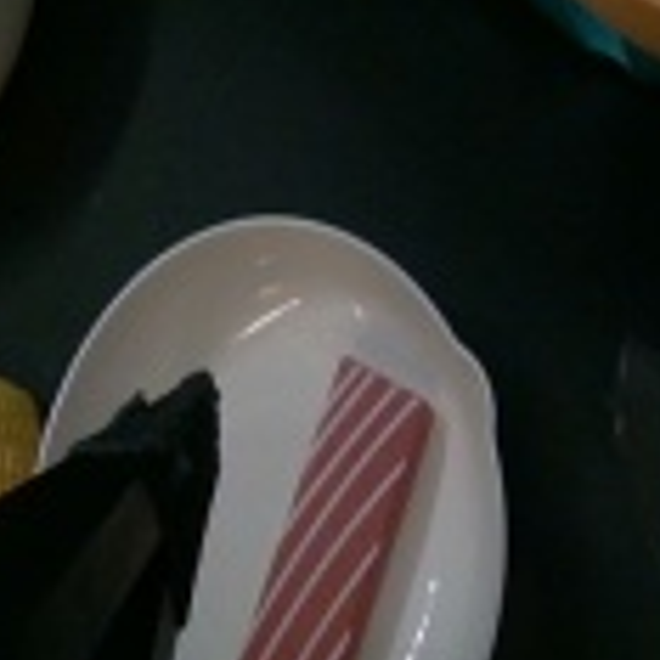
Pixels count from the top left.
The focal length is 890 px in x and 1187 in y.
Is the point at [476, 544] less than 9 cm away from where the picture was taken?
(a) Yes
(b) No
(b) No

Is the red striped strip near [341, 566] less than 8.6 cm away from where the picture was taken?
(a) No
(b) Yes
(a) No

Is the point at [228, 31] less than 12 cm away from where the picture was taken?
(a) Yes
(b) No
(b) No

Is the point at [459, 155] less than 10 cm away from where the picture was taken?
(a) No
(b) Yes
(a) No

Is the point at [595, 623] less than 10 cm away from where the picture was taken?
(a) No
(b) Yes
(a) No

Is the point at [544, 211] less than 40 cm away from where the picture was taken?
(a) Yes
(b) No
(a) Yes

